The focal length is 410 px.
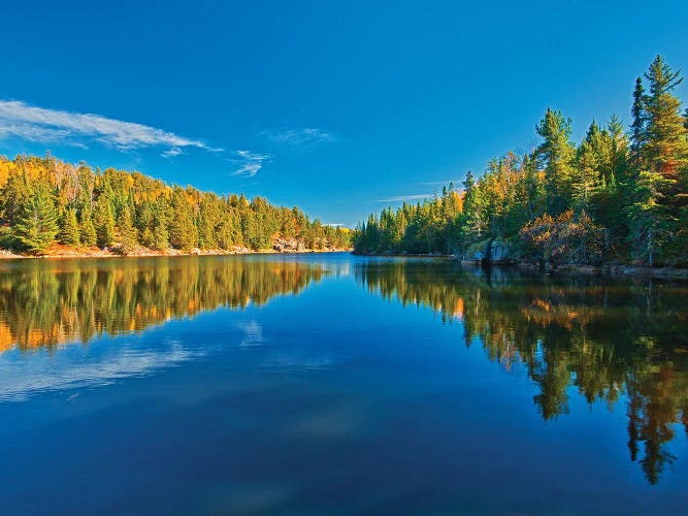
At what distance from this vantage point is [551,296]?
28.0m

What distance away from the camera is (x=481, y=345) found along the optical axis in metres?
15.4

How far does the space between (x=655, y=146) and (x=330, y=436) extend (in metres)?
50.7

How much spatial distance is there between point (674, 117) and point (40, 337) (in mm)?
56156

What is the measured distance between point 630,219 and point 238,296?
4075 centimetres

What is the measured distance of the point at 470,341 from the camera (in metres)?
16.0

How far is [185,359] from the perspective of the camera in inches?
514

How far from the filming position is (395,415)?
29.0ft

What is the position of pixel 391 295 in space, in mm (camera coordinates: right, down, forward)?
(3433, 2737, 30133)

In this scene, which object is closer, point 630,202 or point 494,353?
point 494,353

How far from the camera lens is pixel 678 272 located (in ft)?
131

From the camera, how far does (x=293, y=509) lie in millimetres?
5628

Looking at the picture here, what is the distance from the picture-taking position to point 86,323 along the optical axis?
18.3 metres

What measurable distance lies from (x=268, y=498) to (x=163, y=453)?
240 cm

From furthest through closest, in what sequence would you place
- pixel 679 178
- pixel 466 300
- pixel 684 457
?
pixel 679 178
pixel 466 300
pixel 684 457

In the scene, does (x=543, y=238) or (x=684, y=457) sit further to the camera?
(x=543, y=238)

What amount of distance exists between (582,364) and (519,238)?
58384 millimetres

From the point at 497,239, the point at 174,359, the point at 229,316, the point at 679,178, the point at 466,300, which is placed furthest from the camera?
the point at 497,239

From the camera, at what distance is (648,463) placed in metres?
6.98

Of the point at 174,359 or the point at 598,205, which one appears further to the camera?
the point at 598,205

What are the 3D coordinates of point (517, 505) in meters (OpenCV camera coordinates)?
(2.40, 3.43, 5.79)

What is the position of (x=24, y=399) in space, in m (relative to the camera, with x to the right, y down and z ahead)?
(-7.41, 3.29, 9.46)

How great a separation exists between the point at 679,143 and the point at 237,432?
51.9 m
